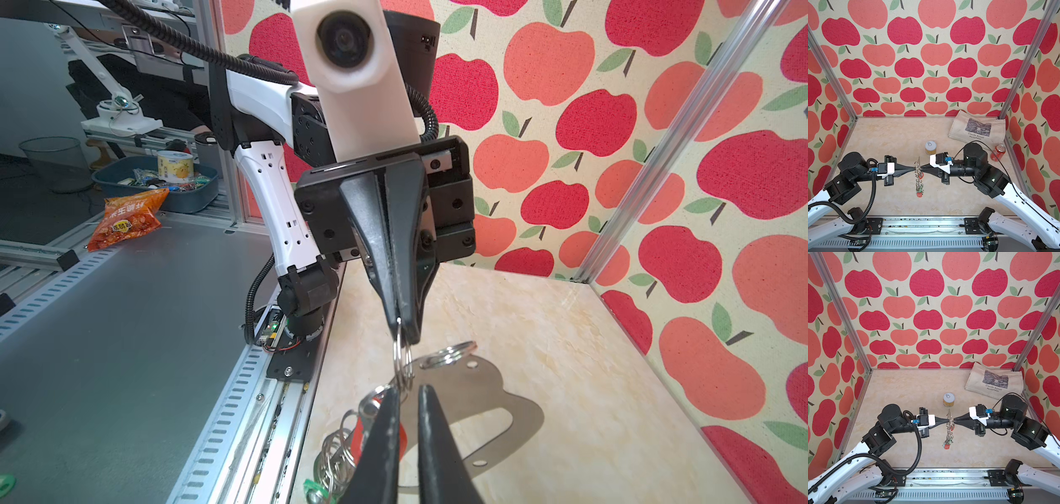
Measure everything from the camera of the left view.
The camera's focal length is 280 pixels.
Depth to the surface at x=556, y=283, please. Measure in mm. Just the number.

808

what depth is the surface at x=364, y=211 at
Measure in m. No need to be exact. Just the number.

0.14

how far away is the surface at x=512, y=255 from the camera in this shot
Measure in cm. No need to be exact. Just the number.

86

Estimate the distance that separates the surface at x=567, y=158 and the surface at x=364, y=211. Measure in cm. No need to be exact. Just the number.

73

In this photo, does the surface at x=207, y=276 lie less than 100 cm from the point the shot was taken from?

Yes.

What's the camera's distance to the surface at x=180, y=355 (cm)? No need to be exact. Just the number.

45

